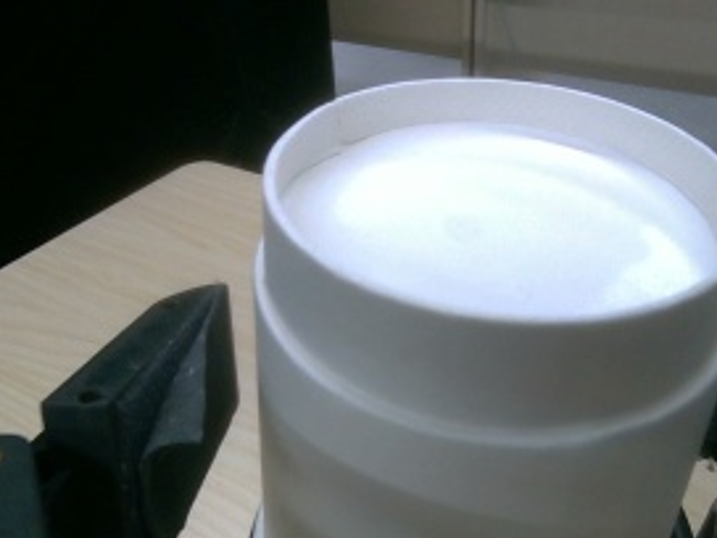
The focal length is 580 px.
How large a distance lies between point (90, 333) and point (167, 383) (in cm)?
35.1

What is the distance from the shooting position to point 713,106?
1.938 m

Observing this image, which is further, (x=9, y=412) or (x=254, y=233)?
(x=254, y=233)

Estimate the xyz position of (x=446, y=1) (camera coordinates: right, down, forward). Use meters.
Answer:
(0.211, -0.635, 1.349)

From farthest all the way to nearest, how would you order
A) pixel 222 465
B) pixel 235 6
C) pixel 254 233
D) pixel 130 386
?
pixel 235 6 → pixel 254 233 → pixel 222 465 → pixel 130 386

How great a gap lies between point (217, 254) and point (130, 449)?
1.287 ft

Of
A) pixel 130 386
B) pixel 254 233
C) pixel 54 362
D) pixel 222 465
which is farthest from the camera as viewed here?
pixel 254 233

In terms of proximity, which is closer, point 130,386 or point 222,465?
point 130,386

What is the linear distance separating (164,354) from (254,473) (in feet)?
0.788

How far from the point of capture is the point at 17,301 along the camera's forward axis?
1.385 feet

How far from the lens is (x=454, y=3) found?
4.420 ft

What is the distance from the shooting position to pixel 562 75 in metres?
1.459

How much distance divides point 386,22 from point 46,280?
1214 millimetres

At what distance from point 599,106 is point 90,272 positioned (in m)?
0.429

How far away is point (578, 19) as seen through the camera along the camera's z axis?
4.472 ft

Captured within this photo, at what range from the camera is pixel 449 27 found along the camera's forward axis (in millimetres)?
1381

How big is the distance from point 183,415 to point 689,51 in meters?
1.530

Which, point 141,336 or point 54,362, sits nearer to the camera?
point 141,336

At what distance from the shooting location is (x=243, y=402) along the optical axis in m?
0.332

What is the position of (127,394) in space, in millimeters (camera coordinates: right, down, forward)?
(-26, 14, 67)

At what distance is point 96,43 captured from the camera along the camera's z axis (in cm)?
84.4

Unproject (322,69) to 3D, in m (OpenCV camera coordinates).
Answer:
(-0.078, -0.450, 1.307)

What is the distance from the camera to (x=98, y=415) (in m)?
0.064
